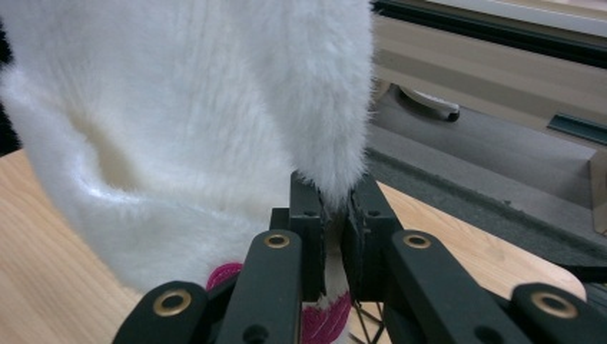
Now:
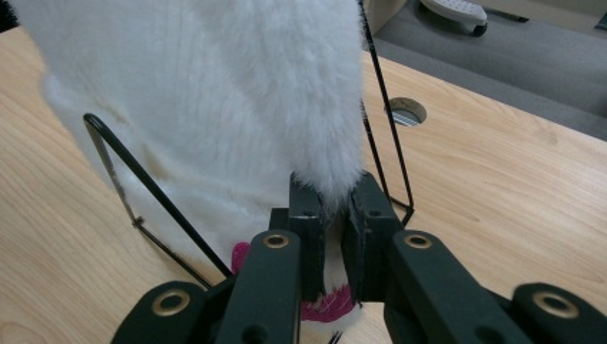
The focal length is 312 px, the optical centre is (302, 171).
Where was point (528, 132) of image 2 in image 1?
[481, 249]
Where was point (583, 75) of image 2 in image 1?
[546, 160]
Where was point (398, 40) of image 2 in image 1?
[382, 123]
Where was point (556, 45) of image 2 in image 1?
[520, 132]
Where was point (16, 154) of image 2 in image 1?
[46, 263]
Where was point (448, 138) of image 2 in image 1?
hidden
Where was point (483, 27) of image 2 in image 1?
[456, 115]
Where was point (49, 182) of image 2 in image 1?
[74, 292]
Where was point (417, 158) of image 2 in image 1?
hidden
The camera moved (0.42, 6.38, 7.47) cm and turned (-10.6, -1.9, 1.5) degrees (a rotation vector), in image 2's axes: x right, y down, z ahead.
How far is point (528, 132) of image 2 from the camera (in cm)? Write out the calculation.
Match in image 1: (481, 249)
Lens distortion: small
With the camera's turn undone = (481, 249) rotated by (10.6, 1.9, -1.5) degrees = (491, 186)
Parallax in y = 186 - 132 = 54 px
Pixels from centre = 186 - 171 = 15 px
Depth = (focal length * move down - pixels from centre * move ahead) / parallax = (312 * 6.38 - 15 * 7.47) / 54 = (1990.56 - 112.05) / 54 = 1878.51 / 54 = 34.8 cm
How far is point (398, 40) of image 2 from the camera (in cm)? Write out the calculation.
Match in image 1: (382, 123)
Lens distortion: small
With the camera's turn undone = (382, 123) rotated by (10.6, 1.9, -1.5) degrees = (395, 58)
Parallax in y = 58 - 40 = 18 px
Pixels from centre = 58 - 171 = -113 px
Depth = (focal length * move down - pixels from centre * move ahead) / parallax = (312 * 6.38 - (-113) * 7.47) / 18 = (1990.56 - (-844.11)) / 18 = 2834.67 / 18 = 157.5 cm
